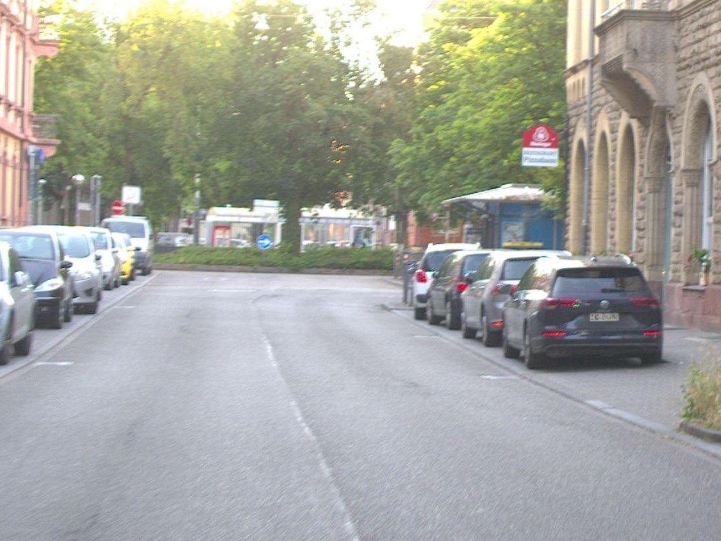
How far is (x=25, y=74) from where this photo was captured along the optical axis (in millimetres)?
73392

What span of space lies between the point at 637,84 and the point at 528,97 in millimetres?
26900

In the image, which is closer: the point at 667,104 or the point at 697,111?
the point at 697,111

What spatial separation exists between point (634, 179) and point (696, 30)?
6804 millimetres

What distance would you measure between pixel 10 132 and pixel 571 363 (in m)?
42.8

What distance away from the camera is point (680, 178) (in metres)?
41.0

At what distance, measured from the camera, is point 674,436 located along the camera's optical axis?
1904 cm

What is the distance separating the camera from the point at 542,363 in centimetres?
2955

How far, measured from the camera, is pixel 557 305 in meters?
28.5

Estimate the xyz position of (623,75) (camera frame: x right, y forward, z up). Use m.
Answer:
(4.78, 41.21, 3.52)

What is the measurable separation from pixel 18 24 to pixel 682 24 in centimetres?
3660

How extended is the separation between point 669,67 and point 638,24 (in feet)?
4.01

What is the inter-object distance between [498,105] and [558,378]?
171ft

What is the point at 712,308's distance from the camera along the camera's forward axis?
36.9m

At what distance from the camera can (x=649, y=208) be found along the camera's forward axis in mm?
44318

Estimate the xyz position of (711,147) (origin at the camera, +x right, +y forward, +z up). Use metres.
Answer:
(5.85, 37.72, 2.03)

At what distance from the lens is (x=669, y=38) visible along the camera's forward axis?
1520 inches

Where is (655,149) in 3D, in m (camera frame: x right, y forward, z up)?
(5.76, 44.16, 2.35)

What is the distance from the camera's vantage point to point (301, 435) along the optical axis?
17.3m
